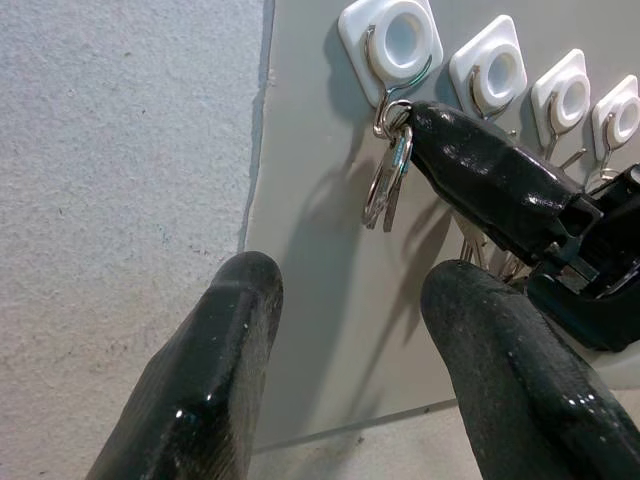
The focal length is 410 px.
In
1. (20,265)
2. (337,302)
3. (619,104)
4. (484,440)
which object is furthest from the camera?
(619,104)

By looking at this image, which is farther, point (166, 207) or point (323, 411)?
point (323, 411)

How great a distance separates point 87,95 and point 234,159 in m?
0.051

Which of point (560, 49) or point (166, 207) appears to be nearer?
point (166, 207)

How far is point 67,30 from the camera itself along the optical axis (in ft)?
0.386

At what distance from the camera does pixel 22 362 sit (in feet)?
0.469

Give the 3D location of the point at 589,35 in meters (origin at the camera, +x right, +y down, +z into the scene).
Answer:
(0.141, -0.112, 0.216)

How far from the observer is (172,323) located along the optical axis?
0.542ft

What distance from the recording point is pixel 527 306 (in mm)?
73

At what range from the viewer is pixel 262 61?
14.6cm

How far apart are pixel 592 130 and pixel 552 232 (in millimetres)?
157

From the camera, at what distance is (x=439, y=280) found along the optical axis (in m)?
0.096

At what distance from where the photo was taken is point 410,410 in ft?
0.876

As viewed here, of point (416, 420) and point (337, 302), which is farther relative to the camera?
point (416, 420)

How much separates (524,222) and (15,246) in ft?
0.555

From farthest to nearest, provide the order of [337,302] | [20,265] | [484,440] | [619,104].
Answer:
[619,104], [337,302], [20,265], [484,440]

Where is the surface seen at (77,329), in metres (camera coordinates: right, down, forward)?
(-0.092, 0.032, 0.148)

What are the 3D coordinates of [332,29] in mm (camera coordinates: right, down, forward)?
(3, -81, 152)

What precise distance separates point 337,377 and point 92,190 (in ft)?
0.495

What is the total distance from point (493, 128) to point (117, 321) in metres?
0.160

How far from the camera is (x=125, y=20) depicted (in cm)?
12.4

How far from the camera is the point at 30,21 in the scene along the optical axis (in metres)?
0.113
